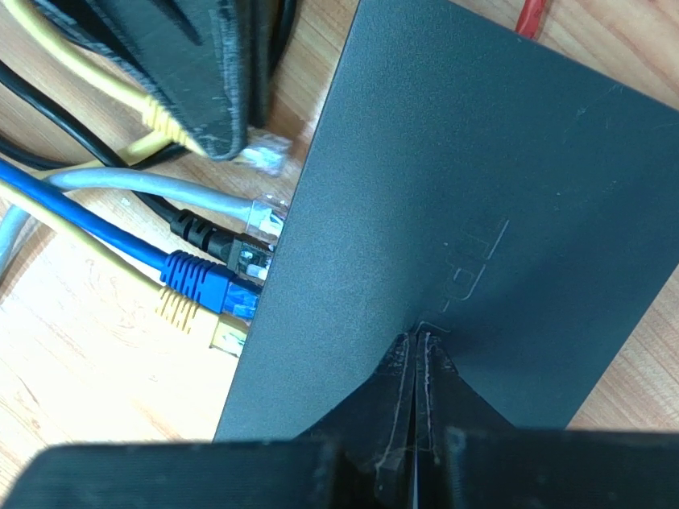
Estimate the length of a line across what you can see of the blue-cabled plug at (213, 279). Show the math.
Actual size ~ 1.4 cm
Edge pixels: (201, 303), (222, 264)
Size in pixels = sqrt((222 - 201)**2 + (303 - 264)**2) = 44 px
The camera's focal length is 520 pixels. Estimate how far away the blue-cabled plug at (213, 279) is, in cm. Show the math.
Distance = focal length * actual size / size in pixels = 520 * 1.4 / 44 = 16.5 cm
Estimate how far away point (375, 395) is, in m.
0.100
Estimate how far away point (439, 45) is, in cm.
12.3
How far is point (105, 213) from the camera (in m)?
0.196
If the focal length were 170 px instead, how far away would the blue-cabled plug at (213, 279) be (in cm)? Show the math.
Distance = focal length * actual size / size in pixels = 170 * 1.4 / 44 = 5.4 cm
